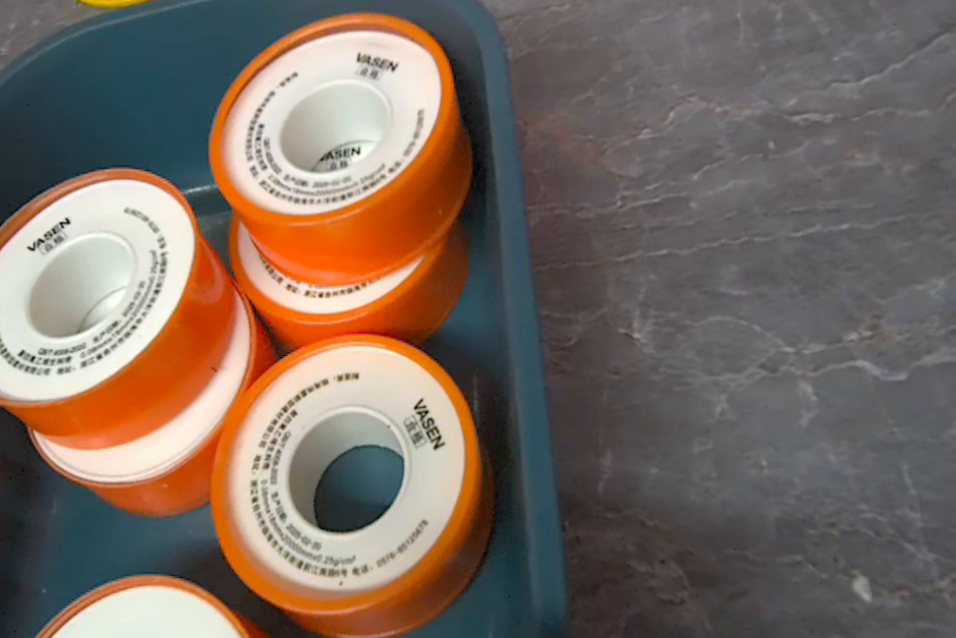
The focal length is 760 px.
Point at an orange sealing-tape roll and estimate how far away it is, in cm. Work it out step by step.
Position in the image: (310, 99)
Edges: (300, 29), (384, 272)
Size in the image = √((384 − 300)² + (272 − 29)²) = 257 px
True size ≈ 7.6 cm
Distance from the camera = focal length × true size ÷ size in the image = 760 × 7.6 ÷ 257 = 22.5 cm
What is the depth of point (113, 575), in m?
0.220
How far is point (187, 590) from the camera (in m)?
0.188
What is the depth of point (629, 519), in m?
0.198
